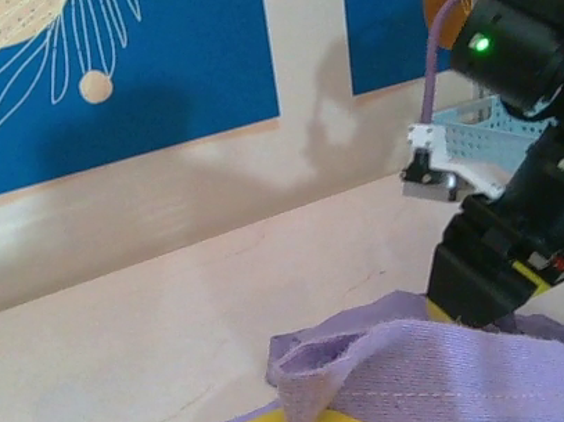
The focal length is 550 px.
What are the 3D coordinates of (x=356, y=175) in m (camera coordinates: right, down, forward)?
(0.115, -0.055, 0.841)

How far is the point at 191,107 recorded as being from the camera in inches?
26.77

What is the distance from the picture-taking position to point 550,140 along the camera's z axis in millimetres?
315

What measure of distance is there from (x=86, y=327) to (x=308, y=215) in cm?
31.9

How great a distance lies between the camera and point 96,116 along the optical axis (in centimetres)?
62.6

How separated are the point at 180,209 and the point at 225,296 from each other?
176 mm

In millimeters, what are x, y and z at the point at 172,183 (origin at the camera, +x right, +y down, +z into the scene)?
(-137, -34, 692)

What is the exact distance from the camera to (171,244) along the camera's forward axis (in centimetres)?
71.3

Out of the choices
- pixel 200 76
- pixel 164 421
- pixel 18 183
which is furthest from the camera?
pixel 200 76

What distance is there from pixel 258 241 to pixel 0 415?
0.342 m

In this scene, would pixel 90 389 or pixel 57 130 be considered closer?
pixel 90 389

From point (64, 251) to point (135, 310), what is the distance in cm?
13.4

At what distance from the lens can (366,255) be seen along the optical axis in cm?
61.5

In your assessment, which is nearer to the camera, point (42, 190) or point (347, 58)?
point (42, 190)

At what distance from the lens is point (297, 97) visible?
29.64 inches

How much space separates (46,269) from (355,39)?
1.671ft

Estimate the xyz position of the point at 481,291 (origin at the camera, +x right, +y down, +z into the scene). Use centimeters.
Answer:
(12.0, 4.8, 32.2)

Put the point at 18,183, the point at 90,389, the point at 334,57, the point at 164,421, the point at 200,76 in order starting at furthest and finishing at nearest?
the point at 334,57 → the point at 200,76 → the point at 18,183 → the point at 90,389 → the point at 164,421

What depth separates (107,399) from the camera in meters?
0.452

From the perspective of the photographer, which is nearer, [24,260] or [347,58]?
[24,260]

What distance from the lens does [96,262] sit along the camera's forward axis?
66.9 cm

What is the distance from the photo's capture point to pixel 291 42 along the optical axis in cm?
72.7

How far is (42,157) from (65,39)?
0.129 metres
